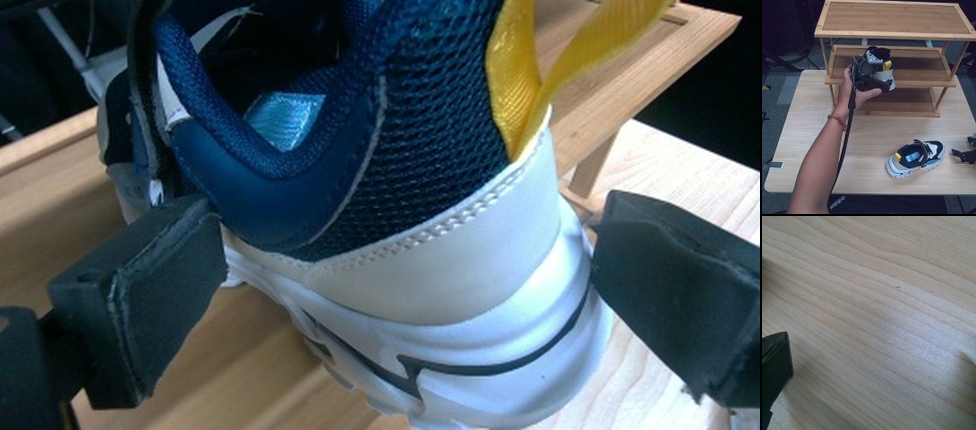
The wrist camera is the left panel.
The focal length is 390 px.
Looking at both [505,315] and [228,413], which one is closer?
[505,315]

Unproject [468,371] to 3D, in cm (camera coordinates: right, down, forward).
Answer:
(1.9, 3.4, 8.3)

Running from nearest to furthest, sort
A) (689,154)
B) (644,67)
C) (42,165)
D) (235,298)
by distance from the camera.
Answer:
(235,298) < (644,67) < (42,165) < (689,154)

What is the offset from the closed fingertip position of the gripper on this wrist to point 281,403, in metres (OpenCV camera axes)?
(-0.042, 0.055, 0.012)

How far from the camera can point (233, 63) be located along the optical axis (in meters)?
0.117

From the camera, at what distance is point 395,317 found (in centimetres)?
8.0

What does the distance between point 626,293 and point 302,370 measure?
98 millimetres

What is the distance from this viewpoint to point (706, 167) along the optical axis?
0.405 meters

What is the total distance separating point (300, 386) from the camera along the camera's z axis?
0.417 feet

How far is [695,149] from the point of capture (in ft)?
1.384

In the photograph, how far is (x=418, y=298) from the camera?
2.96 inches

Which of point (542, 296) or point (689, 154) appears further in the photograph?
point (689, 154)

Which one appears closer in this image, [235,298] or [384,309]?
[384,309]

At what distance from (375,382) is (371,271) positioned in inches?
1.46

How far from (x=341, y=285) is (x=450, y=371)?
0.102ft

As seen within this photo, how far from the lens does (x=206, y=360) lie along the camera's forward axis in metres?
0.134

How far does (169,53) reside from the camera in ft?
0.275

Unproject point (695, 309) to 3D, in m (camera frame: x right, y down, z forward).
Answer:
(0.054, 0.016, 0.066)

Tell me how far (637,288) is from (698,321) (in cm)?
1.3

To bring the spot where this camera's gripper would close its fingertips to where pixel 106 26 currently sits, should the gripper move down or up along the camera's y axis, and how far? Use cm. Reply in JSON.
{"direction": "up", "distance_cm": 62.1}

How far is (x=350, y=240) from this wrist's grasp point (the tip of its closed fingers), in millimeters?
43

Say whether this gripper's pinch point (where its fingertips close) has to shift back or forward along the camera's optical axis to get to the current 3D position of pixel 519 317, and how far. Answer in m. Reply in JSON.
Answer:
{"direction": "back", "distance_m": 0.033}

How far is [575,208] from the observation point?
37.7cm

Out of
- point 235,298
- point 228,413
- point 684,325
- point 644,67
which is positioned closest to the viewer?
point 684,325

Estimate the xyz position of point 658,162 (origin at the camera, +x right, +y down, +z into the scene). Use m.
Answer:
(0.303, -0.056, 0.416)
